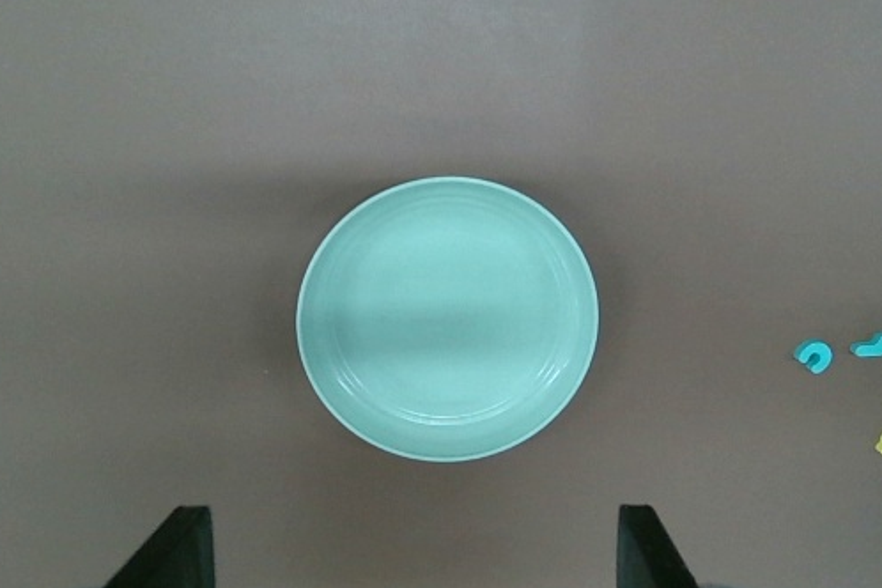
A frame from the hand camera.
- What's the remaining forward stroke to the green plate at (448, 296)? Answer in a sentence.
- The gripper's remaining advance to be level with the green plate at (448, 296) is 30.7 centimeters.
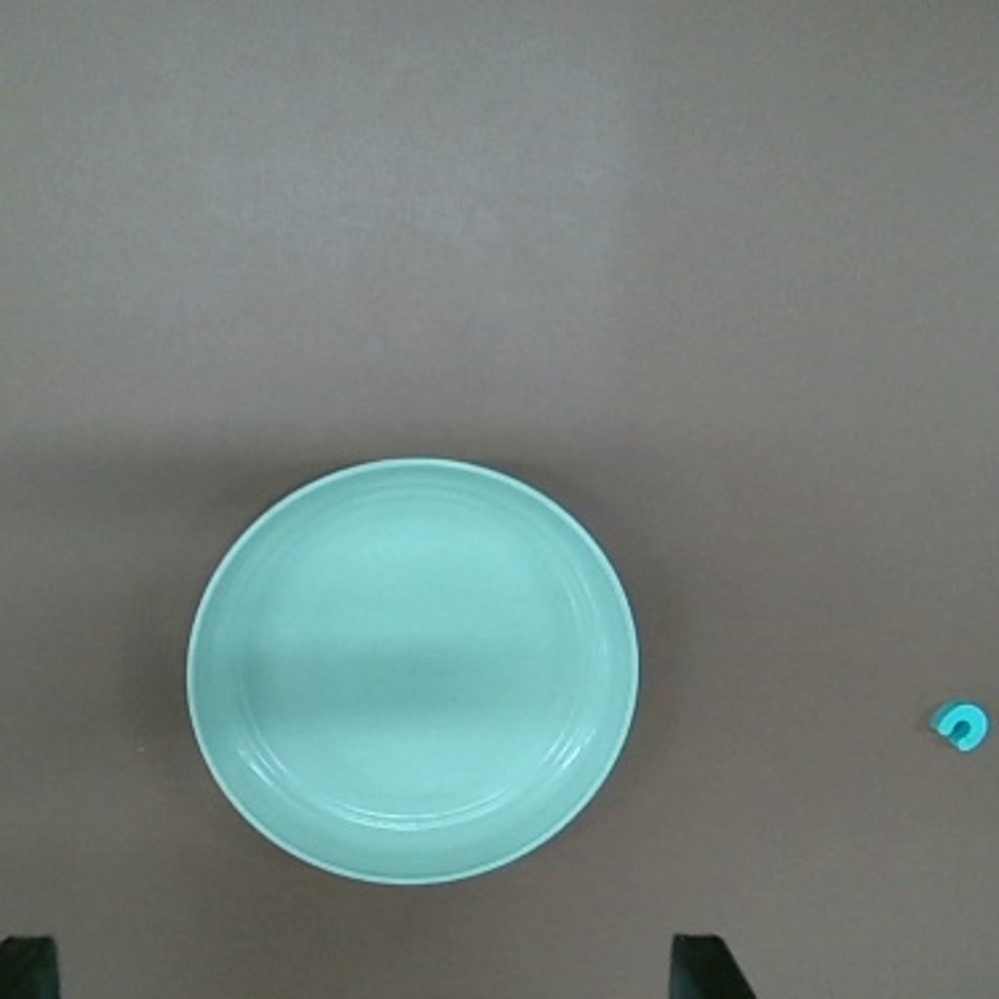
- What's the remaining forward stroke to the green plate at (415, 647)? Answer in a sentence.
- The gripper's remaining advance to be level with the green plate at (415, 647) is 31.2 centimeters.
